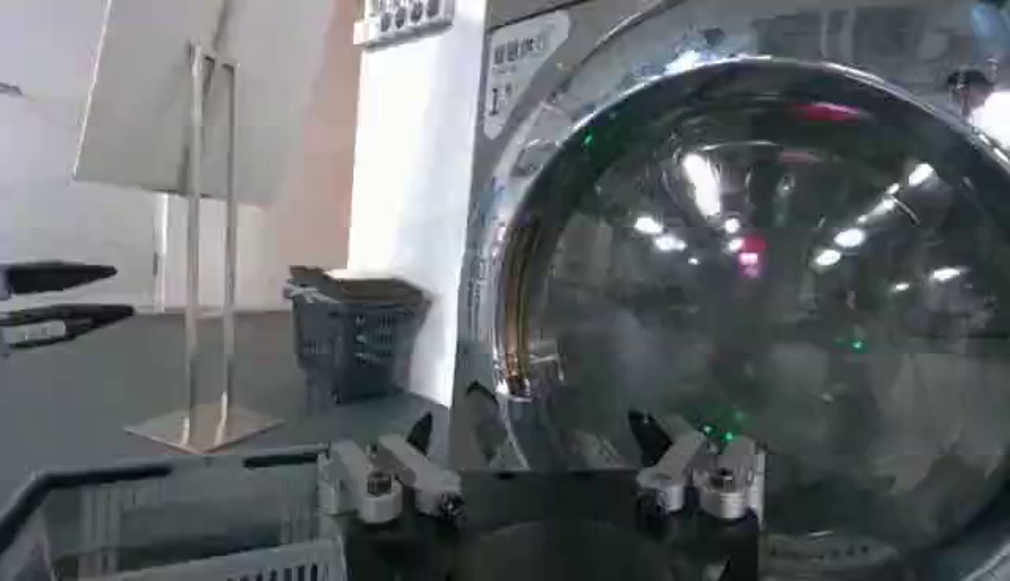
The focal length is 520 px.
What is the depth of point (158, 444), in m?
1.343
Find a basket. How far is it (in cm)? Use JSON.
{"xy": [359, 314], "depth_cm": 167.0}
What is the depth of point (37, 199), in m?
2.522
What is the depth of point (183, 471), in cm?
80.7
